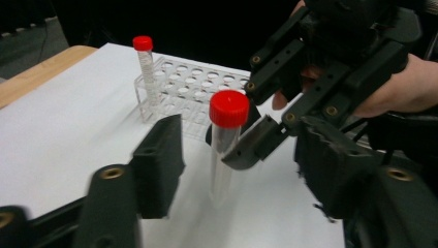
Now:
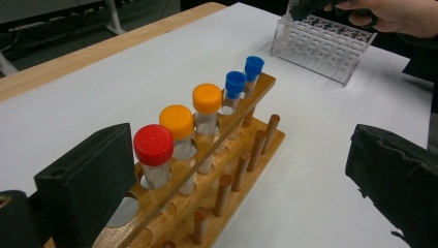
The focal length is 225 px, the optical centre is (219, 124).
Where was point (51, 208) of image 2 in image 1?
on the gripper
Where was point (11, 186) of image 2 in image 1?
out of view
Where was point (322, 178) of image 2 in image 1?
out of view
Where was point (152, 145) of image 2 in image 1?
moved
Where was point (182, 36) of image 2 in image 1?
[10, 121]
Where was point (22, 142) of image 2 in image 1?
out of view
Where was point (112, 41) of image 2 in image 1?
out of view
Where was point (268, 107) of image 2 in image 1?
hidden
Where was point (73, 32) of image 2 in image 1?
out of view
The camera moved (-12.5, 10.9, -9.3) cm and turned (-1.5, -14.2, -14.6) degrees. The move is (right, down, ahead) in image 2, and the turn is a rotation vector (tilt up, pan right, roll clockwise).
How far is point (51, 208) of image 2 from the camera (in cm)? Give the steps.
Same point in image 1: it moves with the camera, so can't triangulate
Depth ≈ 5.6 cm
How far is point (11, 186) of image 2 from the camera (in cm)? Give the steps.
Same point in image 1: out of view, so can't triangulate
Depth ≈ 22.7 cm
